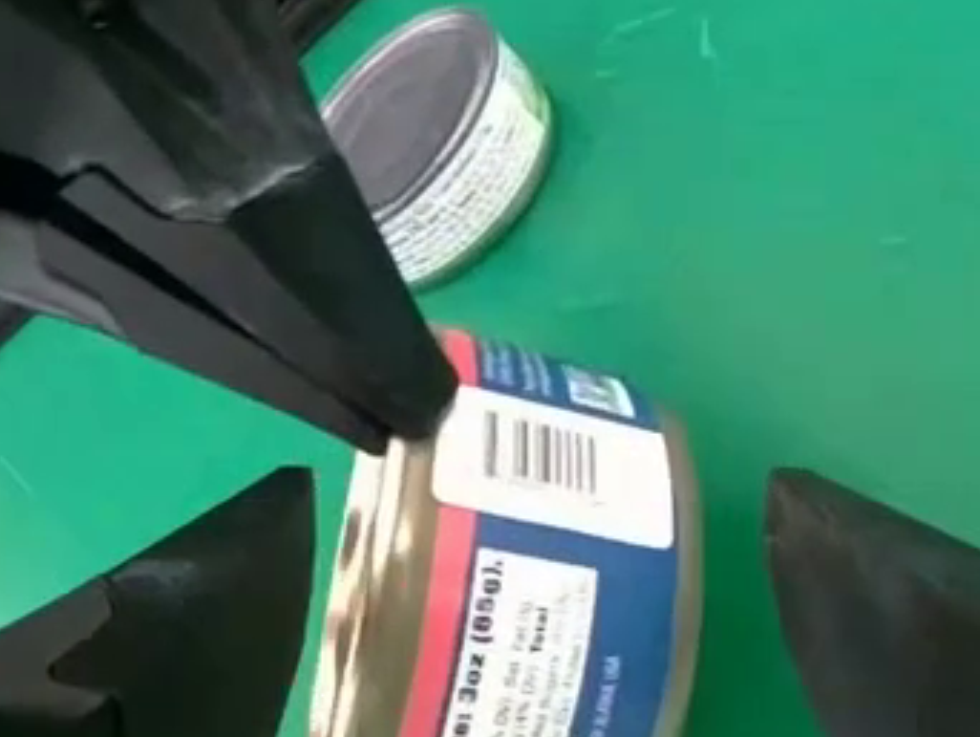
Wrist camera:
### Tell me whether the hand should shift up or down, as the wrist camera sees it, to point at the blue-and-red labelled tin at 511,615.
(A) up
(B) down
(B) down

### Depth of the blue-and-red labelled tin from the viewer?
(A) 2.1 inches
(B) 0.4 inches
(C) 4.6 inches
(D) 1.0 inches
(C) 4.6 inches

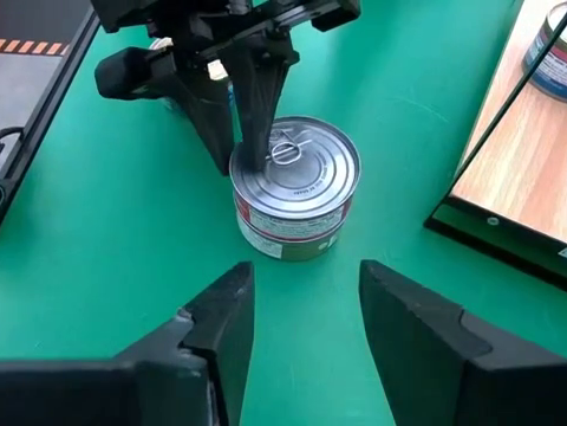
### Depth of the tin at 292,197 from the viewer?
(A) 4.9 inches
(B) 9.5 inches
(B) 9.5 inches

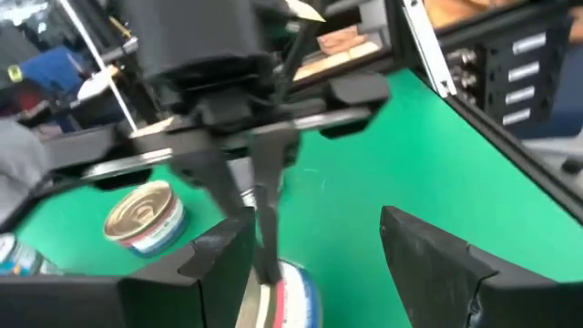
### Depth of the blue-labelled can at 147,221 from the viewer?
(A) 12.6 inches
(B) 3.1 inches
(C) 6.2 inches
(A) 12.6 inches

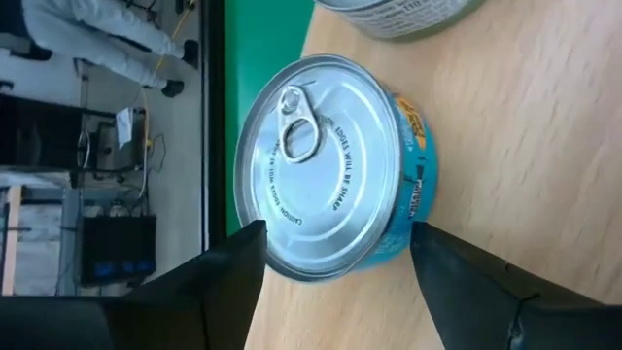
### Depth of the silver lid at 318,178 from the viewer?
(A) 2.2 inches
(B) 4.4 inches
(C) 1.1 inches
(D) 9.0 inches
(B) 4.4 inches

